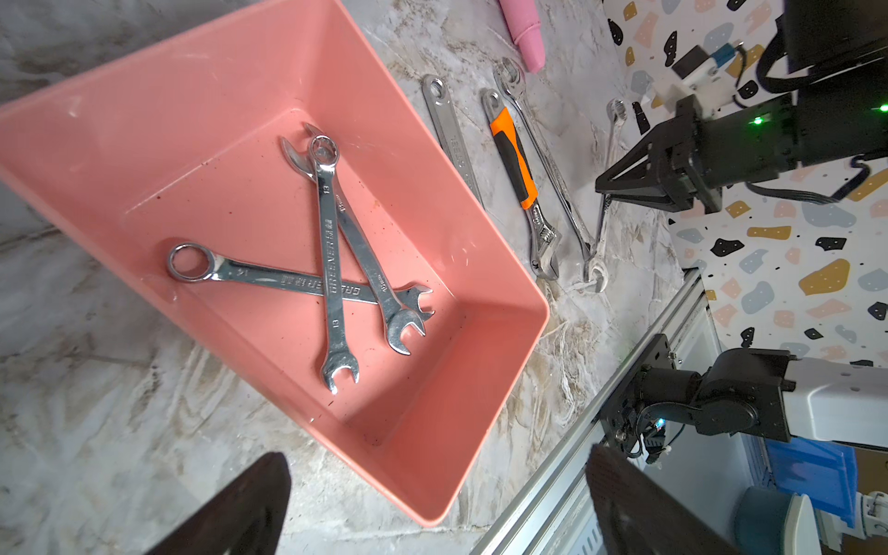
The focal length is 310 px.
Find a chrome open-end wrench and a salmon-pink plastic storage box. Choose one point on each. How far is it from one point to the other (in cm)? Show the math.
Chrome open-end wrench: pixel (507, 70), depth ≈ 35.6 cm
Salmon-pink plastic storage box: pixel (140, 151), depth ≈ 14.8 cm
Difference in the image plane ≈ 27.9 cm
Depth difference = 35.6 − 14.8 = 20.8 cm
Distance = √(difference in the image plane² + depth difference²) = √(27.9² + 20.8²) = 34.8 cm
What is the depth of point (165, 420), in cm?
17.3
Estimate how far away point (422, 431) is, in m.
0.229
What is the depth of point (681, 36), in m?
0.493
